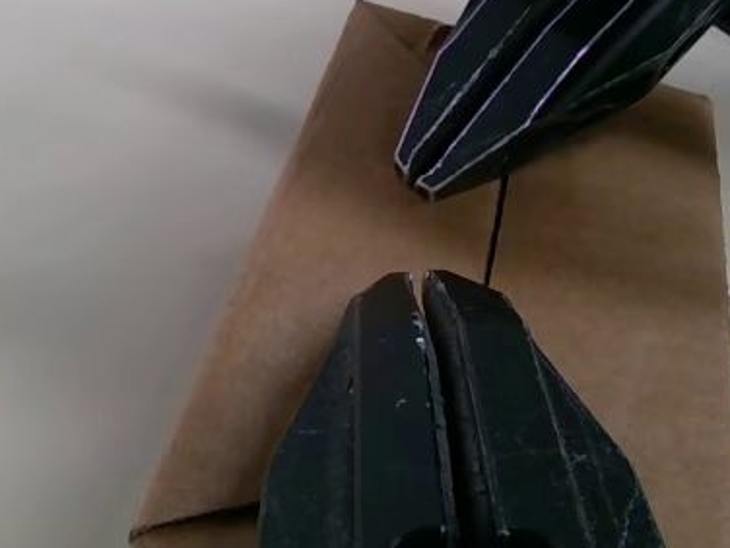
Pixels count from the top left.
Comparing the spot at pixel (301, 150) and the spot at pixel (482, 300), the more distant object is the spot at pixel (301, 150).
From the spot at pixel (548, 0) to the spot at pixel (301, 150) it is 4.3 cm.
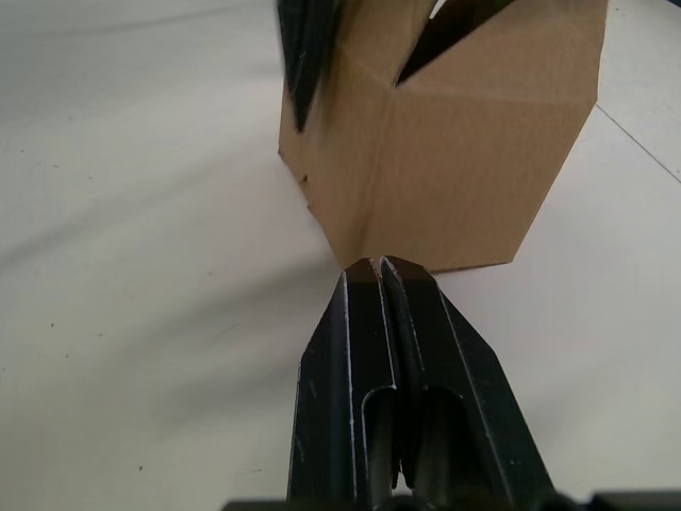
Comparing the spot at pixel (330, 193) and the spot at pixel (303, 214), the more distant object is the spot at pixel (303, 214).
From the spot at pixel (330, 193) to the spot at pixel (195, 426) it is 8.8 cm.
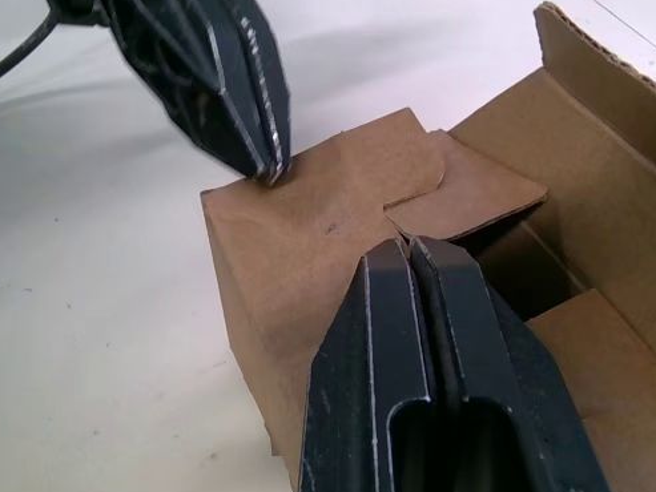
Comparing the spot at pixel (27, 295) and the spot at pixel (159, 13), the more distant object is the spot at pixel (27, 295).
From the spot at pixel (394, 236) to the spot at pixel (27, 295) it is 13.5 cm.
